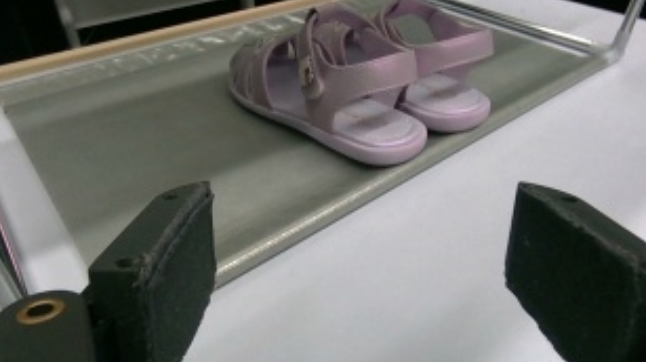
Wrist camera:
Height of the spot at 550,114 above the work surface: 0.0 centimetres
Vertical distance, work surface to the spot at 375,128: 2.1 centimetres
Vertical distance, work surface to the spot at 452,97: 2.1 centimetres
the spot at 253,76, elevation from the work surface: 2.6 centimetres
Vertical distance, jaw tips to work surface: 8.9 centimetres
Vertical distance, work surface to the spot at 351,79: 5.3 centimetres
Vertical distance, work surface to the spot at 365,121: 2.1 centimetres
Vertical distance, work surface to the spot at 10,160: 0.0 centimetres
